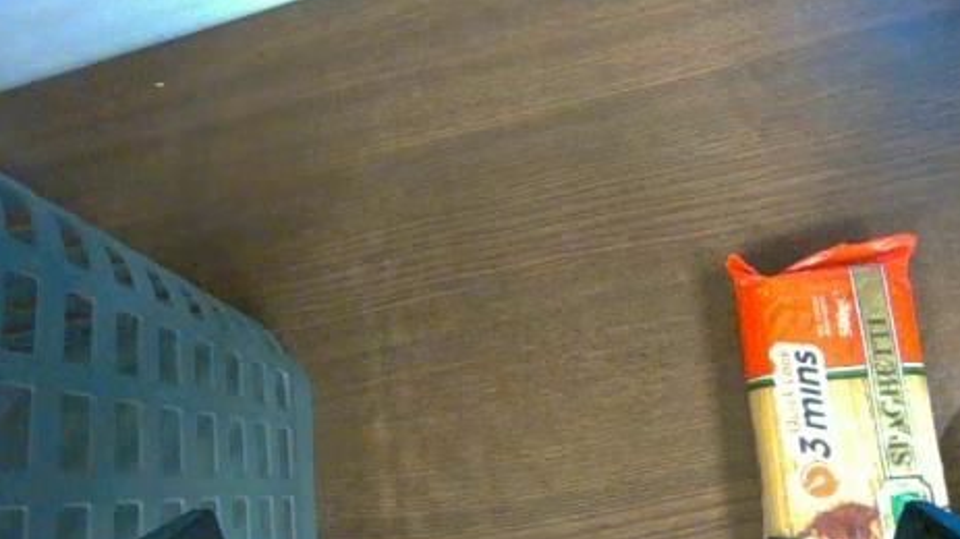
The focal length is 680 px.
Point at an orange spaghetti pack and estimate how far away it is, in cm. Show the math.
Location: (832, 343)
Edge pixels: (761, 474), (938, 451)
Apparent size = sqrt((938 - 761)^2 + (474 - 451)^2) = 178 px
Physical size ≈ 8.1 cm
Depth = focal length * physical size / apparent size = 680 * 8.1 / 178 = 30.9 cm
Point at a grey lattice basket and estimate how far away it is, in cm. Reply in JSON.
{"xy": [108, 401], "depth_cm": 23.2}
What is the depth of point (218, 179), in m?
0.471
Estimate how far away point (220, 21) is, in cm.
50.9
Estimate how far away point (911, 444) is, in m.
0.310
